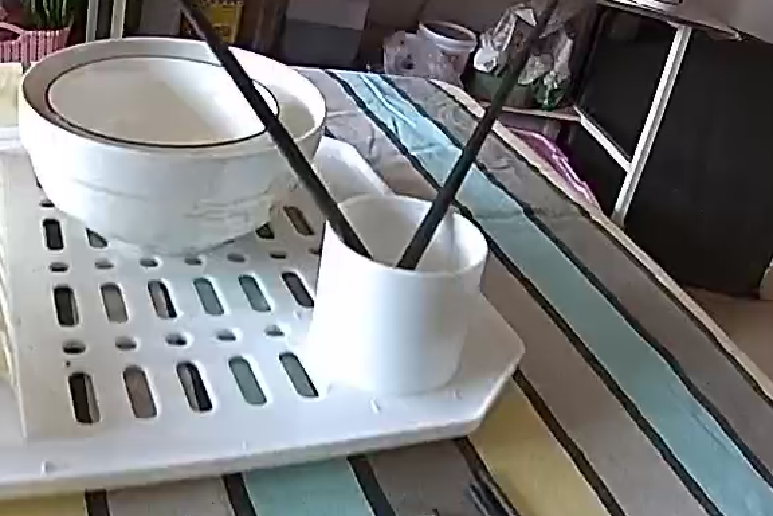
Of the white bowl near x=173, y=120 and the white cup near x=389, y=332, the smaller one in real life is the white cup.
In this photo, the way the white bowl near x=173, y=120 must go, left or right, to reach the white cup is right.
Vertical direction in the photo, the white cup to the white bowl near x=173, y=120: up.
